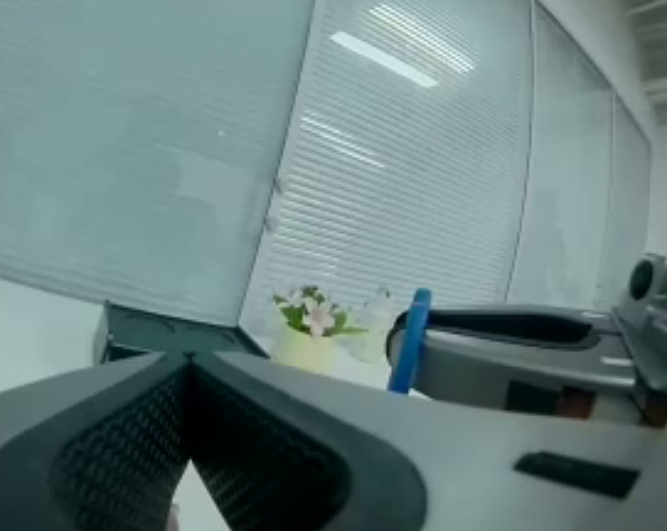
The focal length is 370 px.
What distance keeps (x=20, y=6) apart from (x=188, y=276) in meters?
0.75

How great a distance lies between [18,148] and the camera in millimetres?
549

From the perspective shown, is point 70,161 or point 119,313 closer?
point 119,313

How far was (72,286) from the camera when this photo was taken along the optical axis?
26.93 inches

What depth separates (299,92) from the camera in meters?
0.89

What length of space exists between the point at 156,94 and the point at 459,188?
41.05 inches

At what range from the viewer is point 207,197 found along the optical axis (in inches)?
32.29

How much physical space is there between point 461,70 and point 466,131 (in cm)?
22.3

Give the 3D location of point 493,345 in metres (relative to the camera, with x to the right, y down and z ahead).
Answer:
(0.066, 0.034, 0.162)

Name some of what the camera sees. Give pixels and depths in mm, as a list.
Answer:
- box (166, 335): 542 mm

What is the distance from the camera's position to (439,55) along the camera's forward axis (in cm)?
119.0

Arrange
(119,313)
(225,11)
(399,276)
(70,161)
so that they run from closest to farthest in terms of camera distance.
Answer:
(119,313)
(70,161)
(225,11)
(399,276)

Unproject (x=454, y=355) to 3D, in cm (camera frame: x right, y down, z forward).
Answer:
(5.1, 3.8, 16.5)

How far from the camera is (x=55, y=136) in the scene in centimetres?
58.9

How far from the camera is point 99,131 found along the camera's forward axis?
64.3 centimetres

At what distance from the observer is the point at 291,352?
0.83 meters

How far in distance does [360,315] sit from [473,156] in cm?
73.1

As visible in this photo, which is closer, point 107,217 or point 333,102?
point 107,217
